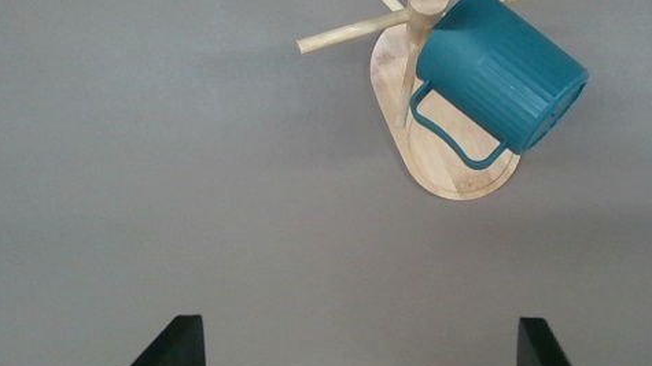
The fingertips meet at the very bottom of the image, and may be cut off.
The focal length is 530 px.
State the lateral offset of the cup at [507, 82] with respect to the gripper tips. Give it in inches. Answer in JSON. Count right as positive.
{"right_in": 3.3}
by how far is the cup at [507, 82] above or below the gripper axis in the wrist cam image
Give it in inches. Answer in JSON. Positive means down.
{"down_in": -3.5}
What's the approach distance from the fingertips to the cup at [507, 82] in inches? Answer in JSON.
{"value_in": 7.5}
